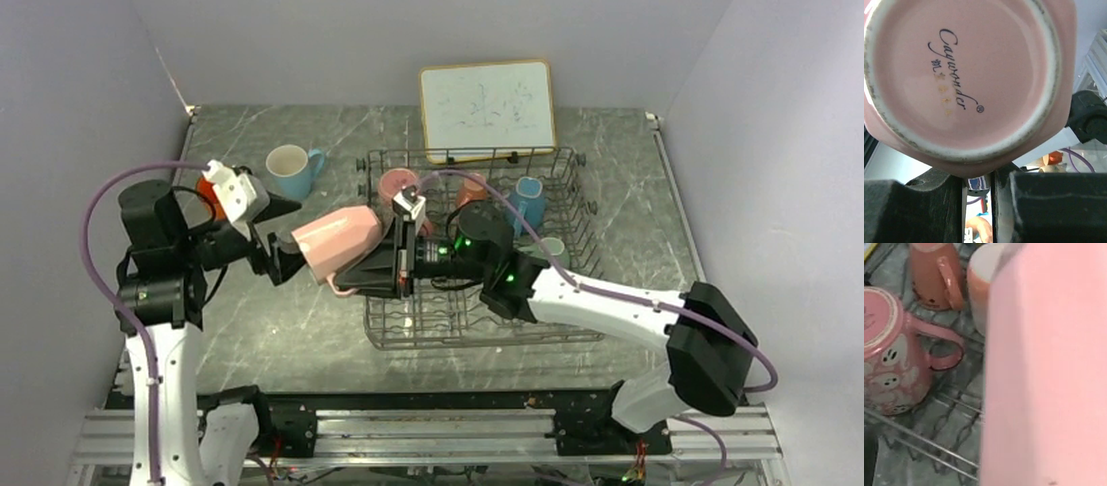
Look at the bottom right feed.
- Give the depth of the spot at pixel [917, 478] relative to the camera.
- 0.455 meters
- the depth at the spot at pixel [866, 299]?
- 0.430 meters
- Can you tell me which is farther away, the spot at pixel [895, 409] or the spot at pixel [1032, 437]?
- The spot at pixel [895, 409]
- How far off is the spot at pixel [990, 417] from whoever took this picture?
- 0.125 meters
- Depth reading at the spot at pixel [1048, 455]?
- 0.102 meters
